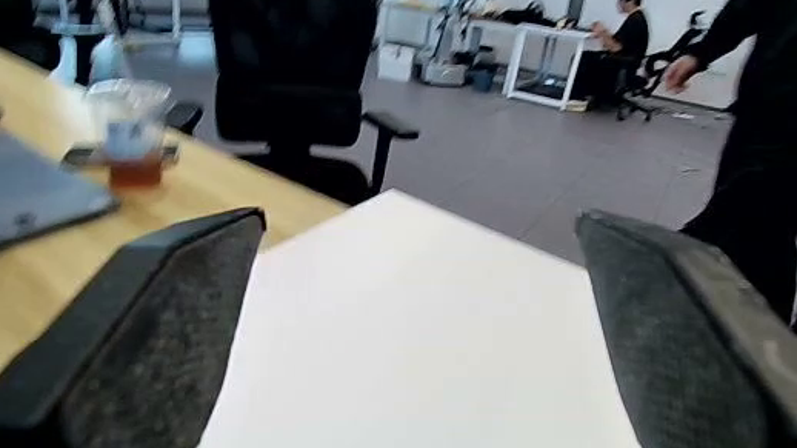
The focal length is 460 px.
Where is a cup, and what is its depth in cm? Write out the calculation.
Position in the image: (128, 105)
Edge pixels: (128, 80), (128, 185)
Size in pixels = 185 - 80 = 105 px
Actual size: about 13.2 cm
Distance from the camera = focal length * actual size / size in pixels = 460 * 13.2 / 105 = 57.8 cm
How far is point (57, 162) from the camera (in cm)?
61.2
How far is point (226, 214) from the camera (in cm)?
8.8
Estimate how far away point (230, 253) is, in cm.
8.4
